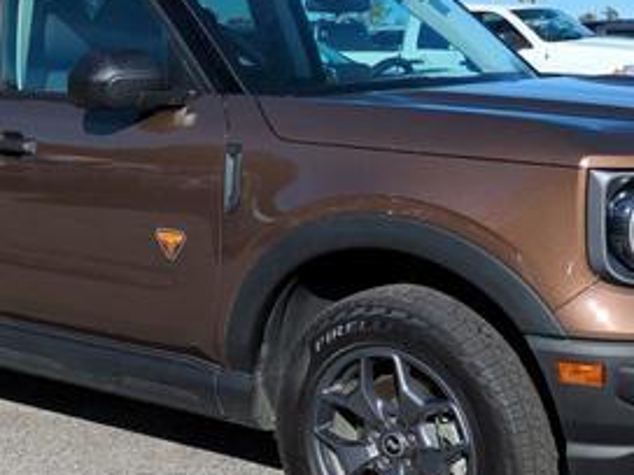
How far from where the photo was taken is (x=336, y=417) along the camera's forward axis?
4.05m

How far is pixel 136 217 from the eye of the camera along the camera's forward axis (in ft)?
14.2

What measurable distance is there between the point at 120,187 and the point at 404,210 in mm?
1077

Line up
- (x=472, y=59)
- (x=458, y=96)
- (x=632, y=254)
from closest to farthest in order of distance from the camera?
(x=632, y=254), (x=458, y=96), (x=472, y=59)

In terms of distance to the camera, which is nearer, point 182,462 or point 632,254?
point 632,254

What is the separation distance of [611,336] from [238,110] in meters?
1.37

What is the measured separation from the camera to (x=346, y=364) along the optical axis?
394 cm

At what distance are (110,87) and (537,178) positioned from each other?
1.33 metres

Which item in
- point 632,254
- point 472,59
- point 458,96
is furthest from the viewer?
point 472,59

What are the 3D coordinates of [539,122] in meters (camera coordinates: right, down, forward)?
(0.61, -0.31, 3.67)

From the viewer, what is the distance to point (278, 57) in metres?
4.41

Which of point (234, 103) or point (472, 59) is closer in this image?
point (234, 103)

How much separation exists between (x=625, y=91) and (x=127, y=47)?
166 cm

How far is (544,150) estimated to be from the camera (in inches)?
140

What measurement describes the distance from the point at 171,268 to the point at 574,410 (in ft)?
4.62

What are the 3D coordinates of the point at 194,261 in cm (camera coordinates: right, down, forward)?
(-38, 8, 422)

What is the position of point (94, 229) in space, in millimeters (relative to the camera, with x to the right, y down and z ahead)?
(-737, -27, 4448)

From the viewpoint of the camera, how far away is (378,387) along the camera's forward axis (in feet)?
13.0

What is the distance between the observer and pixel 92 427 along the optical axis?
5458mm

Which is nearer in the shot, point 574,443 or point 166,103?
point 574,443

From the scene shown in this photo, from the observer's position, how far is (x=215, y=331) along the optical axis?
421cm

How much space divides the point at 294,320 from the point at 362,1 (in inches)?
51.9

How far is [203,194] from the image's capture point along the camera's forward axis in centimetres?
417
